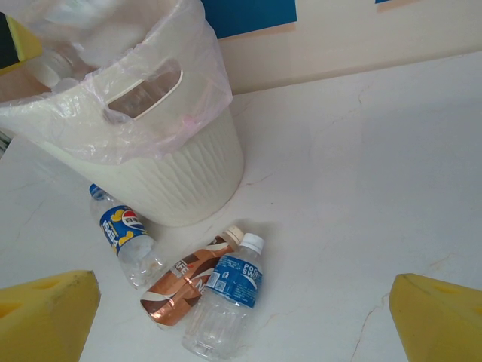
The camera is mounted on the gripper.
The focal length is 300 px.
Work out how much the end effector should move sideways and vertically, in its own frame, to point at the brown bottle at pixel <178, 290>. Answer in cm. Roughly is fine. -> left 8 cm, down 22 cm
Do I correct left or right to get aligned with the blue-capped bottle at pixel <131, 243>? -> left
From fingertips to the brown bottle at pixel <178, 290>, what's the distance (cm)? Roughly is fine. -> 31 cm
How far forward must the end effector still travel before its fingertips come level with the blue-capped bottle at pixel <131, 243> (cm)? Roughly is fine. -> 28 cm
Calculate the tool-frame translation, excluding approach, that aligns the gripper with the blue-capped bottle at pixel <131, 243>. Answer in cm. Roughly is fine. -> left 16 cm, down 21 cm
